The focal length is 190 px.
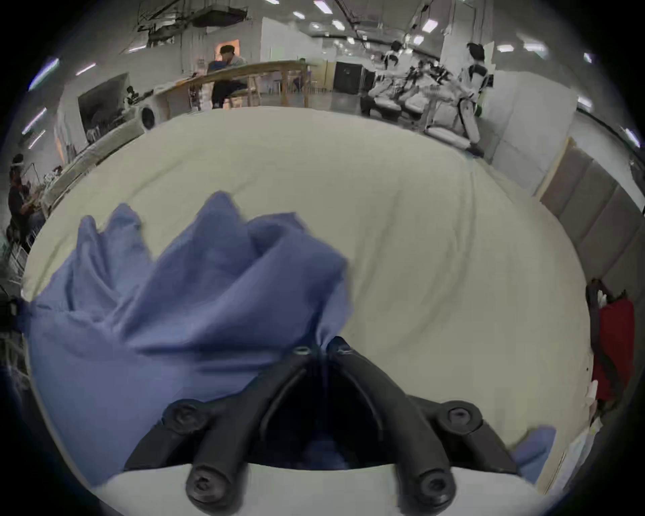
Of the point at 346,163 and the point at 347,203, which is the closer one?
the point at 347,203

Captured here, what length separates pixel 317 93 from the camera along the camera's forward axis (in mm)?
4727

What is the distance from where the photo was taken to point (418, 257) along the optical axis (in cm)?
16.1

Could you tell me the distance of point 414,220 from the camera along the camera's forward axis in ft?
0.638

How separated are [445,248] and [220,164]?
1.063ft

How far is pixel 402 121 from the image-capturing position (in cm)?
278.8

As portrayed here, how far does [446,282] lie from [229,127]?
580mm

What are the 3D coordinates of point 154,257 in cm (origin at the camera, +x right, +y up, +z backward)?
(-14.6, 0.0, -12.3)

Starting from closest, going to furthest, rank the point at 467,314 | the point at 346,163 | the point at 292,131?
the point at 467,314, the point at 346,163, the point at 292,131

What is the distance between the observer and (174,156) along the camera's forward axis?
0.279 m

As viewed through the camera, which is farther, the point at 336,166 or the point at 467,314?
the point at 336,166

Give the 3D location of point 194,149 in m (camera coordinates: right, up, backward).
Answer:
(-0.265, 0.225, -0.295)

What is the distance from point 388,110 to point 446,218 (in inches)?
130.80

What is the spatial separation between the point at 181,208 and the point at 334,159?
22.4 centimetres

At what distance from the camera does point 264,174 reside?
0.746 feet

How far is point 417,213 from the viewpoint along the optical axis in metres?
0.203

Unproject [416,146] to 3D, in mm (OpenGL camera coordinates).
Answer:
(241, 287, -397)

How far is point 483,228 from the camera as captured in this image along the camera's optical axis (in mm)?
205

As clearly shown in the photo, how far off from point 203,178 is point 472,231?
372mm

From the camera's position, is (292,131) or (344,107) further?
(344,107)

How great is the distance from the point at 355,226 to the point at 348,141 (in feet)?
0.864

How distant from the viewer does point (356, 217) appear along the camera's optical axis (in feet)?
0.614

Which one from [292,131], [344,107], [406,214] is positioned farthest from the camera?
[344,107]
